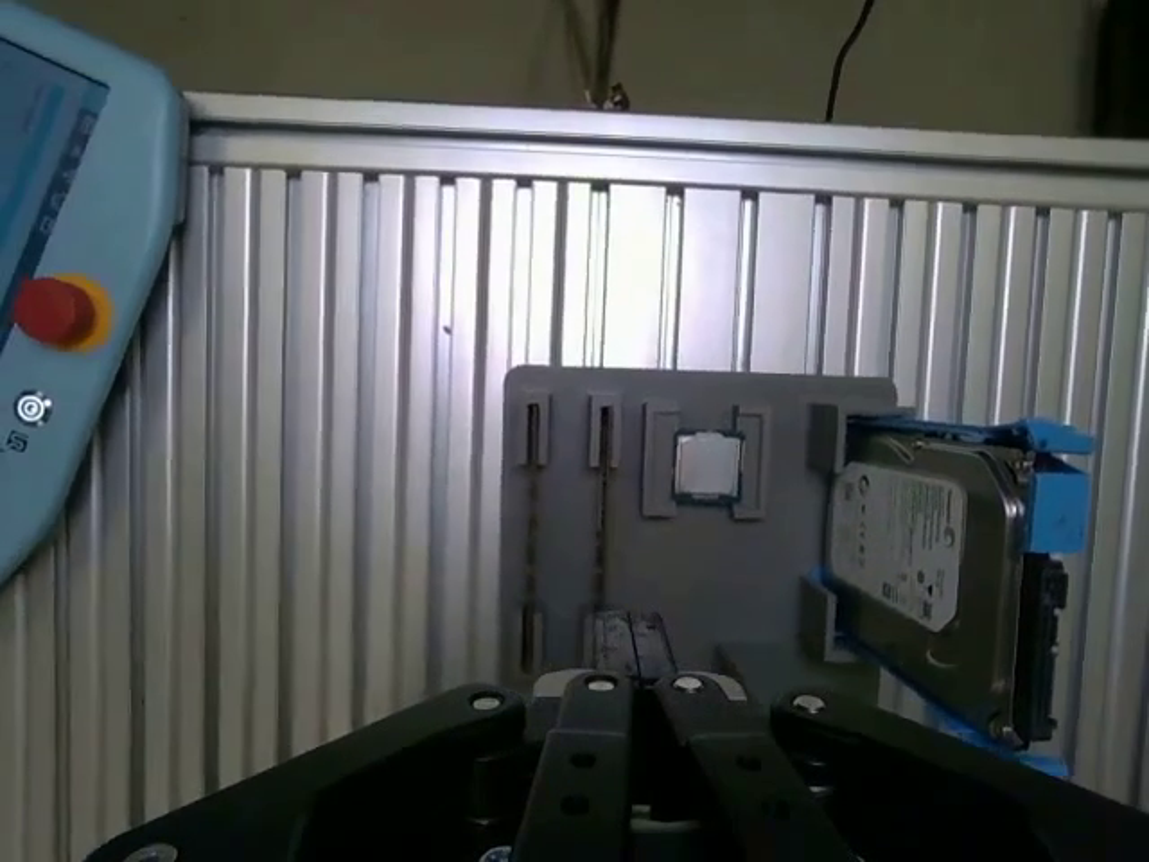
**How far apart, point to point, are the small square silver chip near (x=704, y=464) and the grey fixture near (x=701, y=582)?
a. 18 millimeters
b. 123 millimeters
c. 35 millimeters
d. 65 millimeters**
d

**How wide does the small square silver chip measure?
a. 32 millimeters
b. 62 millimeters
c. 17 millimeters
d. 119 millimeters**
a

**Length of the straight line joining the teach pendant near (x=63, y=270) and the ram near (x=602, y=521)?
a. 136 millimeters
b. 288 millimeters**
b

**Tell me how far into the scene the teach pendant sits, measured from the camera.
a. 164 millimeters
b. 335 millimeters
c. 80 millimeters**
b

